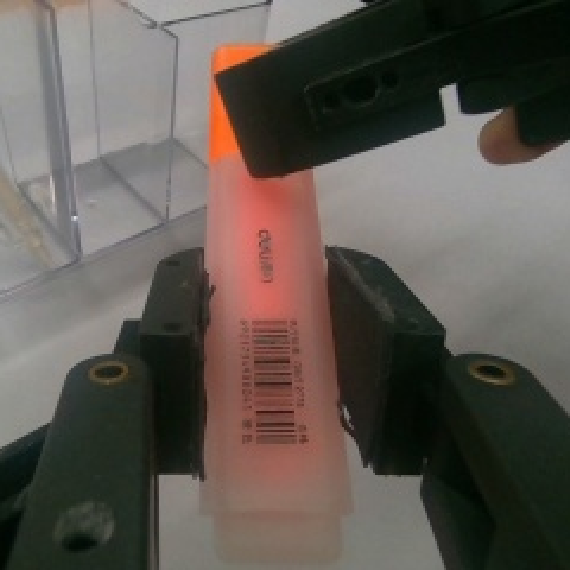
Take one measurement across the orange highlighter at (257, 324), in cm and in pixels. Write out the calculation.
Physical size ~ 2.0 cm
Edge pixels: (210, 324), (328, 324)
Size in pixels = 328 - 210 = 118 px
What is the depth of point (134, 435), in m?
0.060
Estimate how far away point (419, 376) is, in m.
0.075
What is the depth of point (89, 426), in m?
0.062
